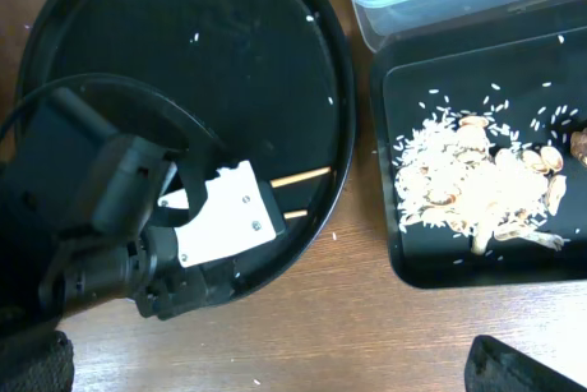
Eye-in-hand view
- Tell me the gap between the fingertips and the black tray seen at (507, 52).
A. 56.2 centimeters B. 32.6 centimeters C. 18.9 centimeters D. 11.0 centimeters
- B
